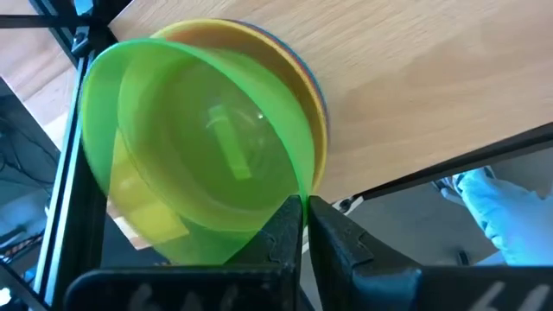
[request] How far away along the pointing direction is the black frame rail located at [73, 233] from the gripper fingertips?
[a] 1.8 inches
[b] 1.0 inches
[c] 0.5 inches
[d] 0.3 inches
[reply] [b] 1.0 inches
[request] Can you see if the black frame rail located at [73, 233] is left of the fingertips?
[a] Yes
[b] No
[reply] [a] Yes
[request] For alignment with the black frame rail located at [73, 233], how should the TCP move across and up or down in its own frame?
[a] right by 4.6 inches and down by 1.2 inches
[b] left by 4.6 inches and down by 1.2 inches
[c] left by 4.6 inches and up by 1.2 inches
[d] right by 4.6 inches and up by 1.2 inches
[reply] [b] left by 4.6 inches and down by 1.2 inches
